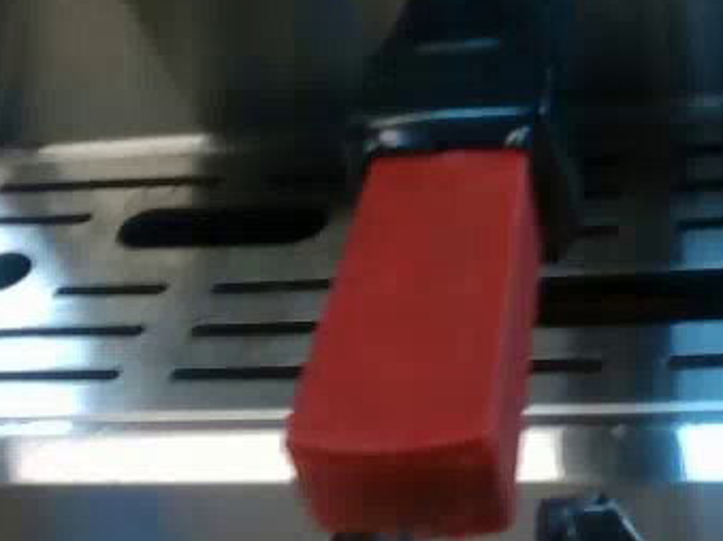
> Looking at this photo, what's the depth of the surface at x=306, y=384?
I'd estimate 5.1 inches.
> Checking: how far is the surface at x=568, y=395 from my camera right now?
It's roughly 10.2 inches from the lens.
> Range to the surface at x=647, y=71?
Somewhere near 13.1 inches.
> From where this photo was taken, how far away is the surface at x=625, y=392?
Close to 10.1 inches.
